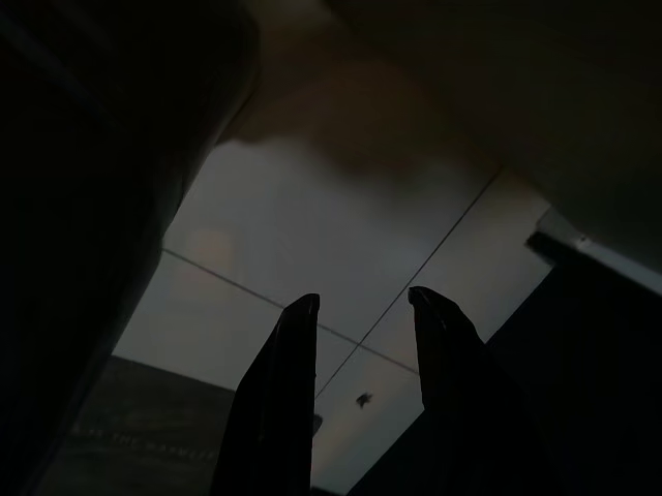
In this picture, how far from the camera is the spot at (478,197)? 639 millimeters
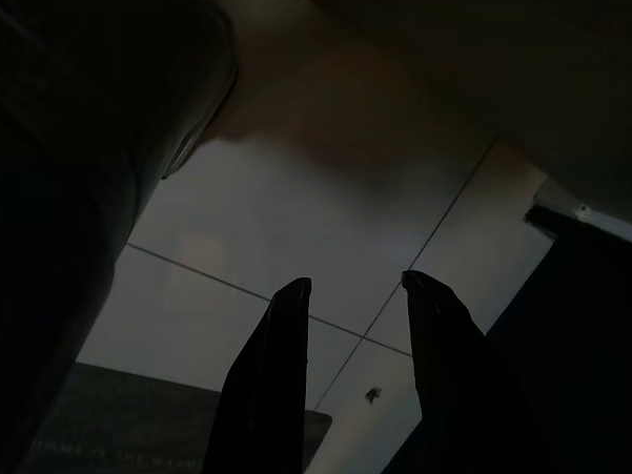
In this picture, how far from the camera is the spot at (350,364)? 737 millimeters
